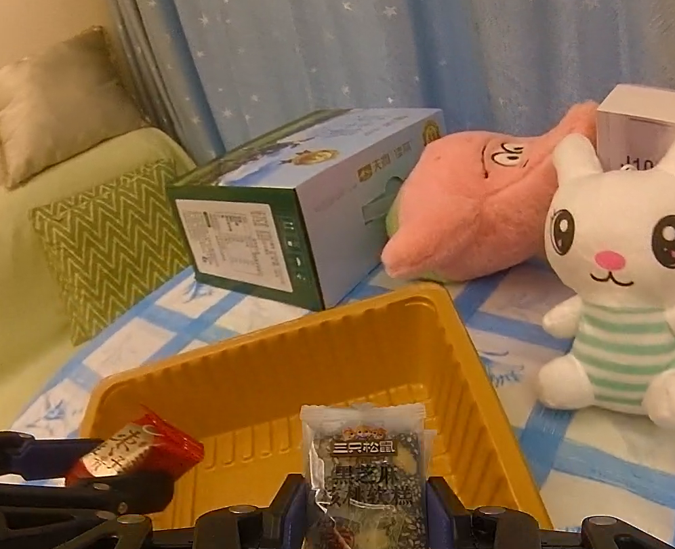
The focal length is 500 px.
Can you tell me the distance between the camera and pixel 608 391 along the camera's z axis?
28.3 centimetres

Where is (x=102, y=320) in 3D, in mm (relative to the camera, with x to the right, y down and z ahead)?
(-577, 94, 1150)

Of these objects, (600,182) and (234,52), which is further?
(234,52)

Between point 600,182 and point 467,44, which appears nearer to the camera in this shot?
point 600,182

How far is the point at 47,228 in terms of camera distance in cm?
111.7

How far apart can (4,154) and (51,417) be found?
1.084m

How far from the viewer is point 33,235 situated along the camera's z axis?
3.743ft

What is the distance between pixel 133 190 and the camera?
46.73 inches

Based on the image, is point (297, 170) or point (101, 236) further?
point (101, 236)

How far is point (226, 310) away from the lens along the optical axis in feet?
1.729

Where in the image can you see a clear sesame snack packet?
[362, 507]

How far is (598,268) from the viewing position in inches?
10.83

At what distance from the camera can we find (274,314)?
0.500 metres

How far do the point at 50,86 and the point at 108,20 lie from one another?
362 mm

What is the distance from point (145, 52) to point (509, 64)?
1.134 m

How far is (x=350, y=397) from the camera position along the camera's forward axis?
0.361 m

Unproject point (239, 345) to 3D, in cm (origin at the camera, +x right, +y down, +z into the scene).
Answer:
(-6.8, 4.8, 34.6)

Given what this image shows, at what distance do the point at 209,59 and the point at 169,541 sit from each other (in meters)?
1.289
